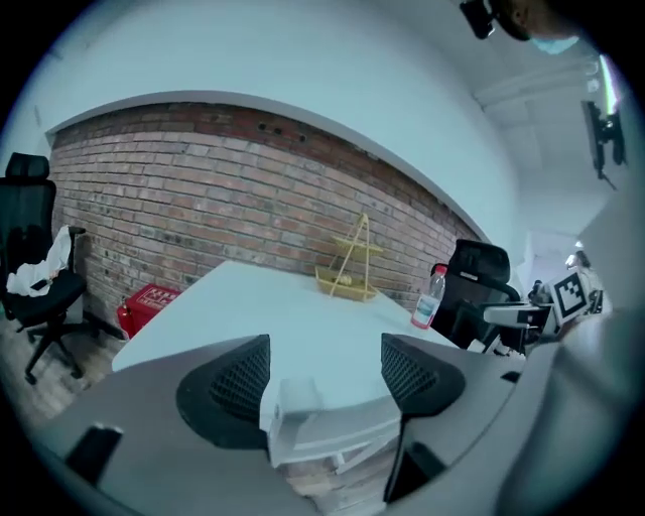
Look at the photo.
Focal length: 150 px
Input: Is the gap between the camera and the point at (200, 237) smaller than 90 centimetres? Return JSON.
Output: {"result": true}
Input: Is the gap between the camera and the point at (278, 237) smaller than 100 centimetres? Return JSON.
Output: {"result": true}
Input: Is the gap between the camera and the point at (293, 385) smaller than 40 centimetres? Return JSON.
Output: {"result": true}
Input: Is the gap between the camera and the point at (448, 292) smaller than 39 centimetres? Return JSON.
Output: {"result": false}
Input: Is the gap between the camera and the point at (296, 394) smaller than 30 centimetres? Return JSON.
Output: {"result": true}
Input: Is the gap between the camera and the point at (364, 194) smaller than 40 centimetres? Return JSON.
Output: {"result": false}
